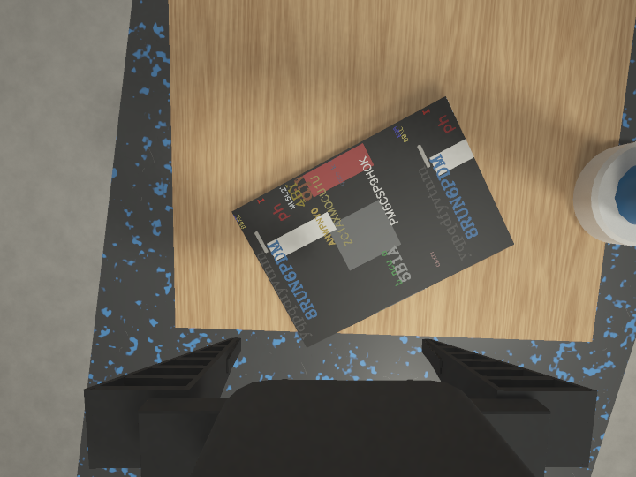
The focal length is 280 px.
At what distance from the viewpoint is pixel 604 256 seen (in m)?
0.259

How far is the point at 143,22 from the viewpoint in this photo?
24.4 cm

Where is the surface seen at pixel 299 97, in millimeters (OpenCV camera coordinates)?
(-16, -127, 248)

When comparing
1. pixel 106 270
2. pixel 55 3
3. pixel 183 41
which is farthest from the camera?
pixel 55 3

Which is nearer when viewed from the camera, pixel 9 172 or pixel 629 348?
pixel 629 348

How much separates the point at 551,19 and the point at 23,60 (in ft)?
4.361

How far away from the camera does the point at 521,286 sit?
0.262 m

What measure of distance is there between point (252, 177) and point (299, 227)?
0.212ft

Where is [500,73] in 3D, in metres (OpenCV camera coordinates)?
(0.161, -0.146, 0.244)

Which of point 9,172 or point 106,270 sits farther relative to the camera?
point 9,172

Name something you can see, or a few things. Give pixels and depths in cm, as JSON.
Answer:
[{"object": "book", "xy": [374, 223], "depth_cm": 24.7}]

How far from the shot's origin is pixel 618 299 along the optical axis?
0.263 meters

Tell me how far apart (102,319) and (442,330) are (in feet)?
1.095

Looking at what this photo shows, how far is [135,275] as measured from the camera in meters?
0.266

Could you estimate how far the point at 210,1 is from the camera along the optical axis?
0.791 feet

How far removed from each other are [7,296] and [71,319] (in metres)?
0.225

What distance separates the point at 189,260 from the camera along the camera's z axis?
0.264m

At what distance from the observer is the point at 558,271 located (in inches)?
10.26
